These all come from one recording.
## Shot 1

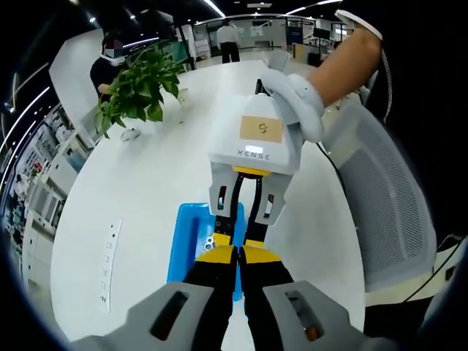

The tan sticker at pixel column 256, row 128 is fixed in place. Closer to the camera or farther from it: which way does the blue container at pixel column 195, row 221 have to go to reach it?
closer
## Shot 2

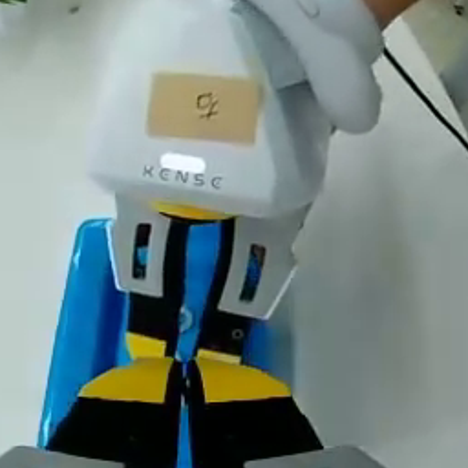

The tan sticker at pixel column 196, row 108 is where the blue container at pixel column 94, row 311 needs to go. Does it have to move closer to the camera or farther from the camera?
closer
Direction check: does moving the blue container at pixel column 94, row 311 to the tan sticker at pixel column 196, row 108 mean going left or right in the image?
right
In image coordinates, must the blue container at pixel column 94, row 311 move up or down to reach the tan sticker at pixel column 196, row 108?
up
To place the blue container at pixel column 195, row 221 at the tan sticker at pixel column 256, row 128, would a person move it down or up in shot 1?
up
